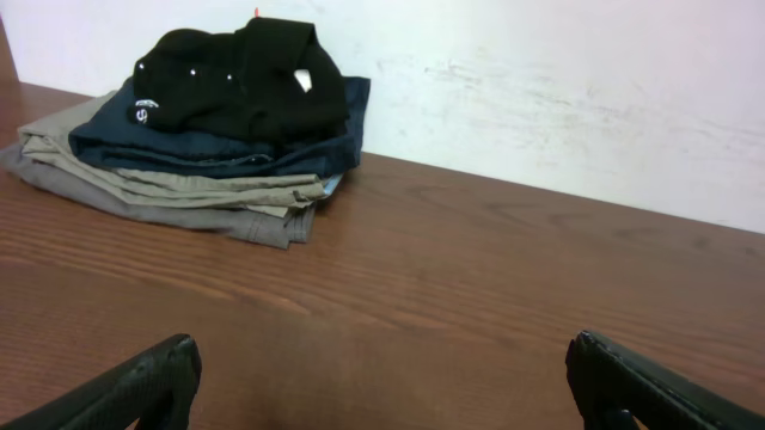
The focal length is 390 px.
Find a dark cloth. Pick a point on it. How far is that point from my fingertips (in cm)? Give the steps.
Where the fingertips would meet: pixel (381, 352), depth ≈ 9.5 cm
Dark cloth: pixel (219, 81), depth ≈ 40.0 cm
Ahead = object depth - fingertip depth = 40.0 - 9.5 = 30.5 cm
Right of the fingertips ≈ -17.2 cm
Down from the fingertips ≈ -17.3 cm
Straight-line distance = √(ahead² + right² + down²) = √(30.5² + (-17.2)² + (-17.3)²) = 39.1 cm
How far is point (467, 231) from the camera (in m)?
0.470
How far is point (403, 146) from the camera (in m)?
0.597
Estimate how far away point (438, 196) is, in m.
0.529
